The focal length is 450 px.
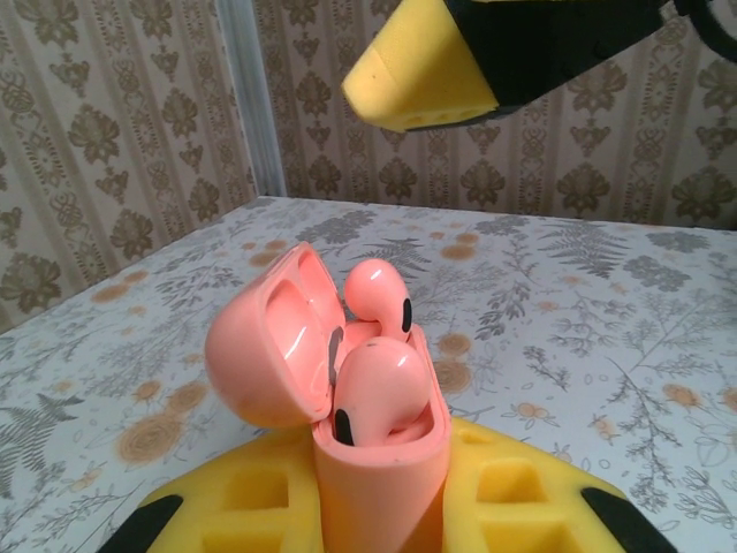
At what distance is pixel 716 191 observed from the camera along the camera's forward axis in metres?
0.554

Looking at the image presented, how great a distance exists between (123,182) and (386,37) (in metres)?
0.564

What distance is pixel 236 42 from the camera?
72.8 centimetres

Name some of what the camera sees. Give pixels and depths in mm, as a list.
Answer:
- floral worktop [599,312]: 401 mm
- earbuds [379,391]: 66 mm
- charging case [380,467]: 59 mm
- lid [263,351]: 57 mm

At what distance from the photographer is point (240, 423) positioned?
32.3 centimetres

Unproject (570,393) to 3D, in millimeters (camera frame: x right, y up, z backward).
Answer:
(142, -83, -320)

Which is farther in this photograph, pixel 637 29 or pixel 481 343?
pixel 481 343

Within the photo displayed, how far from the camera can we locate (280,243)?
0.603 meters

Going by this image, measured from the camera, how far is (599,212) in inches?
24.67

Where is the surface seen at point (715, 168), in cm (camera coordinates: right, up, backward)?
(42.0, 13.3, -54.3)

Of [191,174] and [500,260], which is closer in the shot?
[500,260]

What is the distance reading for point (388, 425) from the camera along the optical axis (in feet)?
0.222

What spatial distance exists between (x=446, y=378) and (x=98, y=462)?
25.2 cm

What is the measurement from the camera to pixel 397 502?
0.203 feet

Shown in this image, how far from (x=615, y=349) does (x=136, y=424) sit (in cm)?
37.4

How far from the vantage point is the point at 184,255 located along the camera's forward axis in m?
0.600

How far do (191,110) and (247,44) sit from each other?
0.150 metres

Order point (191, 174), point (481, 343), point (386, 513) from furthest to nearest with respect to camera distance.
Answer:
point (191, 174) → point (481, 343) → point (386, 513)
